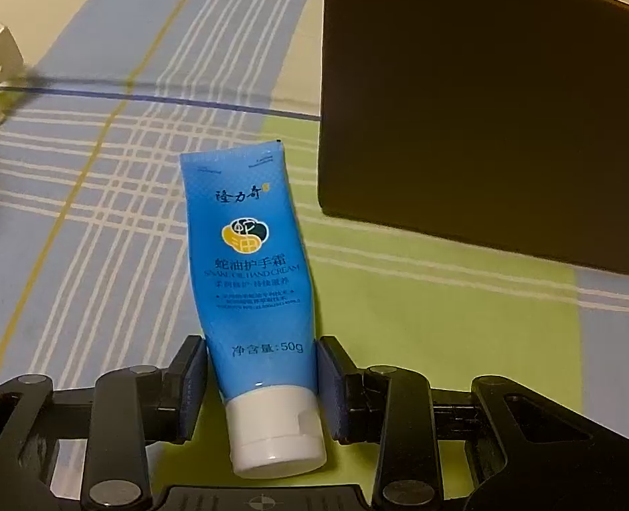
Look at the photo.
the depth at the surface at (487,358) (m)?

I'd estimate 0.175 m.

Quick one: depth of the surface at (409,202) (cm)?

18.4 cm, roughly.

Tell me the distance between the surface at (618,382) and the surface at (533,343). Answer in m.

It comes to 0.043 m.

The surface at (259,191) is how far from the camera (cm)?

Maybe 17.7 cm.

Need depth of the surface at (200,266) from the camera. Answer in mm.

154 mm.

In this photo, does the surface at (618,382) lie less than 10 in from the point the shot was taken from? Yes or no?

yes

